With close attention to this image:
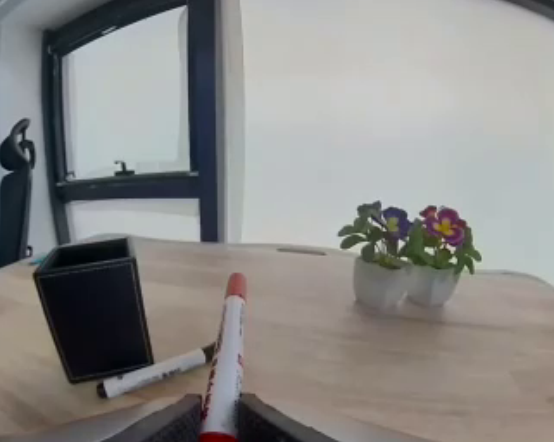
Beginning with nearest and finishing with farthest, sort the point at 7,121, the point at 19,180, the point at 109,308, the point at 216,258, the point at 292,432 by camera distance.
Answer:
the point at 292,432, the point at 109,308, the point at 216,258, the point at 19,180, the point at 7,121

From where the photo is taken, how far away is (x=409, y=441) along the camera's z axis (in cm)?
6.1

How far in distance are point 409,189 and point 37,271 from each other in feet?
3.407

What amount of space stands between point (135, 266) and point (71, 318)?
0.237 feet

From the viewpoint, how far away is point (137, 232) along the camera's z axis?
3.605ft

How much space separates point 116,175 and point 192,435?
4.109 ft

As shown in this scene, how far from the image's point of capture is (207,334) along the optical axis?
0.914 ft

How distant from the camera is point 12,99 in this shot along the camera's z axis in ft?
2.669

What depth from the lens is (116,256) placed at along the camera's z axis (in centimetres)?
24.4

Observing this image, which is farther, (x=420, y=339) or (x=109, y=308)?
(x=420, y=339)

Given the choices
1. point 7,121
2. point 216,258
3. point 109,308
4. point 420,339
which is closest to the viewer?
point 109,308

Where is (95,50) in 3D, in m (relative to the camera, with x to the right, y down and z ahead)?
(-0.795, -0.855, 0.974)

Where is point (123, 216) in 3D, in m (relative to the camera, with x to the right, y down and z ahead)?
(-0.712, -0.042, 1.091)

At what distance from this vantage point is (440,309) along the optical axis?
0.377 meters

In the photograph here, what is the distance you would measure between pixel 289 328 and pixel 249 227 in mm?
761

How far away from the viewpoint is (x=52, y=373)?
167 mm

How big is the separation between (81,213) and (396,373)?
1454 millimetres

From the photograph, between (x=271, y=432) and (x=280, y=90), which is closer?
(x=271, y=432)

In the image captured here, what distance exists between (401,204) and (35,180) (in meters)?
1.640

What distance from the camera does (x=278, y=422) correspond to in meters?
0.070

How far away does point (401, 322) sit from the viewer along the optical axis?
1.115ft

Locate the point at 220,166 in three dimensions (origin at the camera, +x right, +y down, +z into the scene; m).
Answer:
(-0.203, -0.204, 0.949)

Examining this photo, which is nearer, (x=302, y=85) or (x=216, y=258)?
(x=216, y=258)
